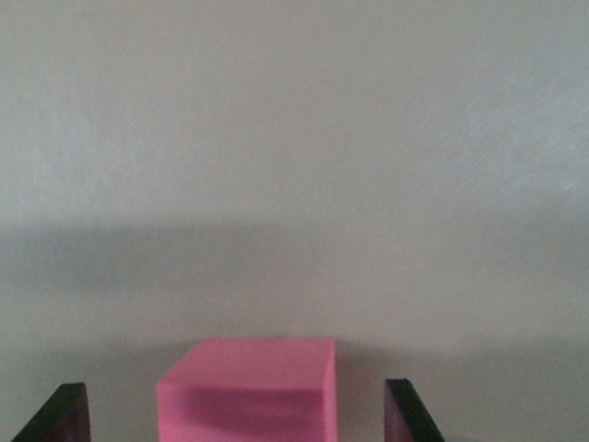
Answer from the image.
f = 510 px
Pixel (440, 372) has a depth from the camera of 22.2 cm.
Pixel (297, 393) has a depth from the camera of 16.6 cm.
The red block seen at (248, 424) has a depth from the camera of 16.8 cm.
